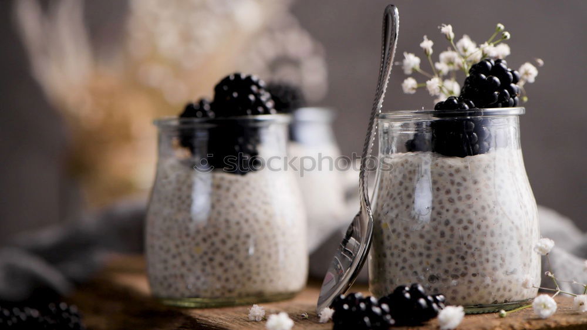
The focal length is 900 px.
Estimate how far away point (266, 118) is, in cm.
42.8
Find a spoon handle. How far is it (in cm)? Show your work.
Location: (380, 94)
Edges: (362, 209), (392, 4)
Size in the image = sqrt((392 - 362)**2 + (209 - 4)**2) = 207 px
Actual size ~ 8.7 cm
Depth = focal length * actual size / size in the image = 900 * 8.7 / 207 = 37.8 cm
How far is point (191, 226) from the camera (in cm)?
41.8
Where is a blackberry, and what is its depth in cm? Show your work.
Location: (242, 96)
Edges: (214, 94), (272, 100)
Size in the image = sqrt((272 - 214)**2 + (100 - 94)**2) = 58 px
Actual size ~ 2.8 cm
Depth = focal length * actual size / size in the image = 900 * 2.8 / 58 = 43.4 cm
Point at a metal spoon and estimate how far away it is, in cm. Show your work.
Location: (364, 218)
Edges: (329, 305), (397, 9)
Size in the image = sqrt((397 - 329)**2 + (305 - 9)**2) = 304 px
Actual size ~ 12.8 cm
Depth = focal length * actual size / size in the image = 900 * 12.8 / 304 = 37.9 cm
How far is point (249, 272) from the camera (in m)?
0.420
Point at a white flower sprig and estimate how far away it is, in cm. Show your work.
Location: (460, 63)
Edges: (404, 71), (540, 59)
Size in the image = sqrt((540 - 404)**2 + (71 - 59)**2) = 137 px
Actual size ~ 5.9 cm
Depth = focal length * actual size / size in the image = 900 * 5.9 / 137 = 38.8 cm
